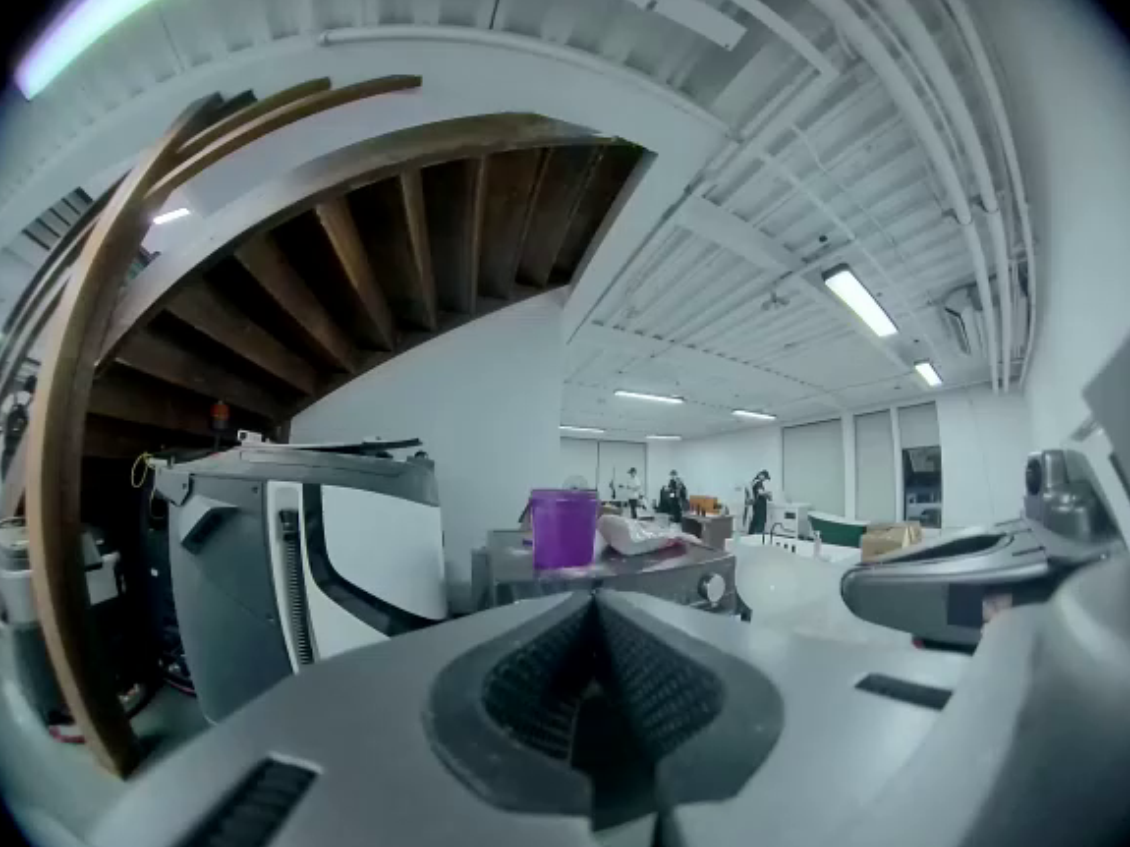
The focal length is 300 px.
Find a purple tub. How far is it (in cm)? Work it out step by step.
Location: (565, 529)
Edge pixels: (531, 529), (594, 529)
Span in pixels = 594 - 531 = 63 px
Actual span ≈ 13.9 cm
Distance from the camera = focal length × actual span / span in pixels = 300 × 13.9 / 63 = 66.2 cm
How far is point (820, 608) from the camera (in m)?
0.13
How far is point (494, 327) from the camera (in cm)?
189.3
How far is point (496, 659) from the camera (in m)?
0.06
